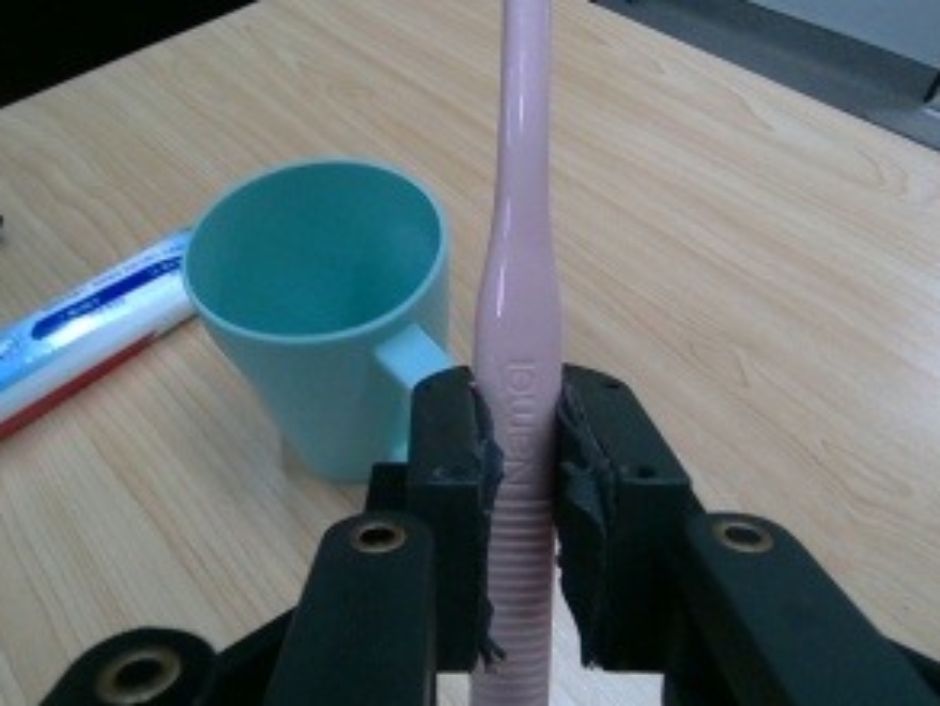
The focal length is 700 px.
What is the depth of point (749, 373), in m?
0.31
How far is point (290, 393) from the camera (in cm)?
22.3
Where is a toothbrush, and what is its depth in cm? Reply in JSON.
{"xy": [514, 303], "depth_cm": 9.5}
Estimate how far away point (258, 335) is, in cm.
20.0
